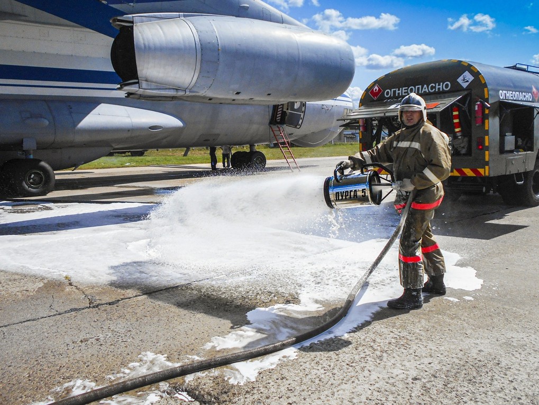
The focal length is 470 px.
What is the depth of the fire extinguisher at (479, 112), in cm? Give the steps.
Endpoints: (479, 100), (479, 125)
Physical span: about 42.0 cm
Span in the image = 125 - 100 = 25 px
Distance from the camera = focal length * physical span / span in the image = 470 * 42.0 / 25 = 789.6 cm
